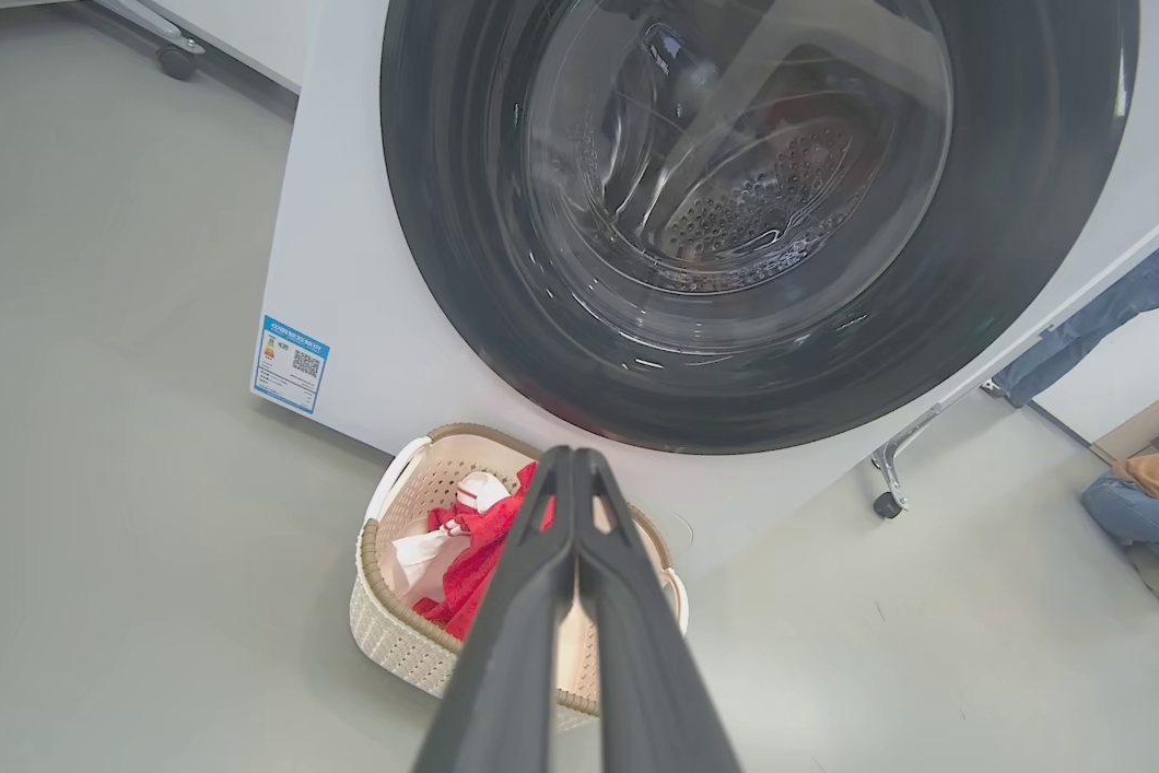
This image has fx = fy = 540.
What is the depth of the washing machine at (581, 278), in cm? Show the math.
Real size ~ 63.2 cm
Endpoints: (267, 278), (1113, 278)
Size in pixels = 1113 - 267 = 846 px
Depth = focal length * real size / size in pixels = 540 * 63.2 / 846 = 40.3 cm
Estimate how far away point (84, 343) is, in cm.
50.5
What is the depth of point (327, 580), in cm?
46.4
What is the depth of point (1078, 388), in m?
2.667
